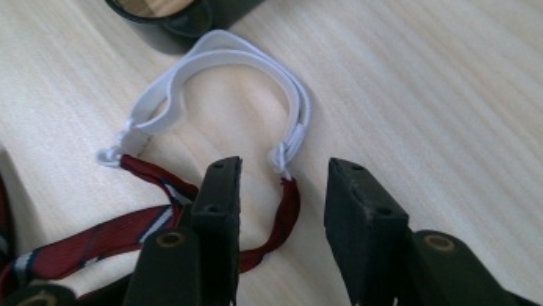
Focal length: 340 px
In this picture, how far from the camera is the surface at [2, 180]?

Around 12.8 cm.

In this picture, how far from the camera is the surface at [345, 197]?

Around 8.5 cm.

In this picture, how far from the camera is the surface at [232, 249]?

Around 7.3 cm.

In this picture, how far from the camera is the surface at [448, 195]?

Around 13.2 cm.

